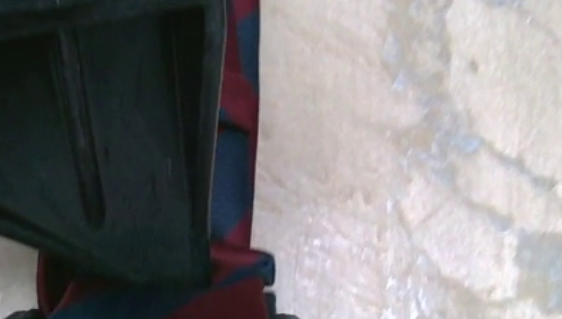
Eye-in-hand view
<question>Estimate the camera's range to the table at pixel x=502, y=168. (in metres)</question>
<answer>~0.201 m.</answer>
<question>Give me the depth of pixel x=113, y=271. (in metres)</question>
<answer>~0.113 m.</answer>
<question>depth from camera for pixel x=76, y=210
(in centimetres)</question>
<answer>~10.2 cm.</answer>
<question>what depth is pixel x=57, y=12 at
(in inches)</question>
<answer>~3.0 in.</answer>
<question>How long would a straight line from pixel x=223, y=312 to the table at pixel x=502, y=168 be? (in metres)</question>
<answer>~0.116 m.</answer>
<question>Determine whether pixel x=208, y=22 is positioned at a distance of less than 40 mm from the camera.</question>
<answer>Nope.</answer>
